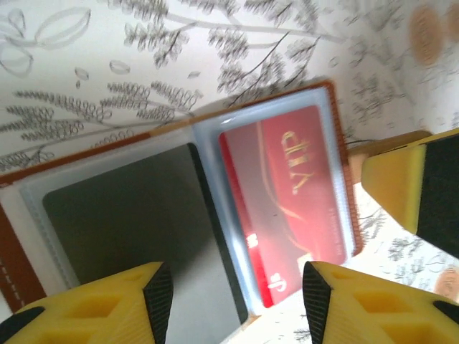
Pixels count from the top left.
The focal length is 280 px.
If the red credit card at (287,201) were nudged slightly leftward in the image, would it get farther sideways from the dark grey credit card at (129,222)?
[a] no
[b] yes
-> a
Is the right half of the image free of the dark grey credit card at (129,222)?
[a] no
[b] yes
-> b
